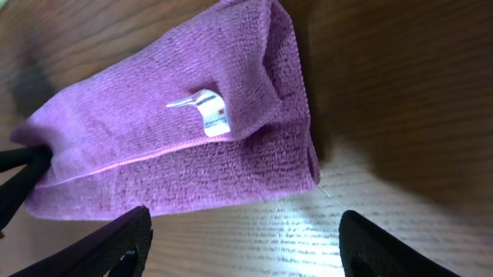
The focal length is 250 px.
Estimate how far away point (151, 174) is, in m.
0.16
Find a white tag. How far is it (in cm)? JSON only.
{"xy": [204, 99], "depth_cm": 12.5}
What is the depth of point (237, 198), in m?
0.13
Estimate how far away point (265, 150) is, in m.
0.12
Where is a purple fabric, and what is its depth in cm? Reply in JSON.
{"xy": [137, 157], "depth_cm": 16.8}
